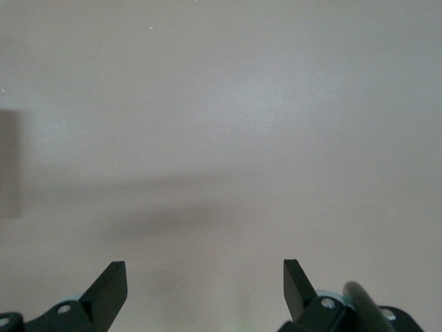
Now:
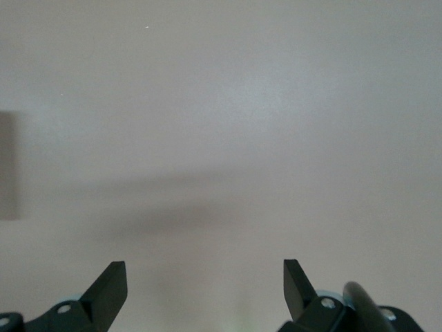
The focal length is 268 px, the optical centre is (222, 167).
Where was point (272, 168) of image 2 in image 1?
[274, 168]
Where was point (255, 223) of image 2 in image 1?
[257, 223]
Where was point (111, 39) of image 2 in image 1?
[115, 39]
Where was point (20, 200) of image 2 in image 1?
[22, 199]
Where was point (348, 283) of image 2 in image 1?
[348, 283]
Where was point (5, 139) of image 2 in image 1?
[8, 137]
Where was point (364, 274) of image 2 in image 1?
[365, 275]
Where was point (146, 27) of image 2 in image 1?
[150, 28]
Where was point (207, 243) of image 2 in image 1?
[208, 242]
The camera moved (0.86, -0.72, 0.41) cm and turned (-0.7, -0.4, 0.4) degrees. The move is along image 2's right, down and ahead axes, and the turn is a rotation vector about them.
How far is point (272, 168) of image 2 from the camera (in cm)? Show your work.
Same point in image 1: (274, 168)
Lens distortion: small
With the camera's turn undone = (274, 168) rotated by (0.7, 0.4, -0.4) degrees = (276, 164)
Parallax in x = 276 - 272 = 4 px, too small to triangulate
Depth by eye ≈ 61.5 cm
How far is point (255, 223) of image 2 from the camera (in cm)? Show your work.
Same point in image 1: (257, 223)
Lens distortion: small
With the camera's turn undone = (257, 223) rotated by (0.7, 0.4, -0.4) degrees = (259, 219)
Parallax in x = 259 - 255 = 4 px, too small to triangulate
Depth by eye ≈ 63.1 cm
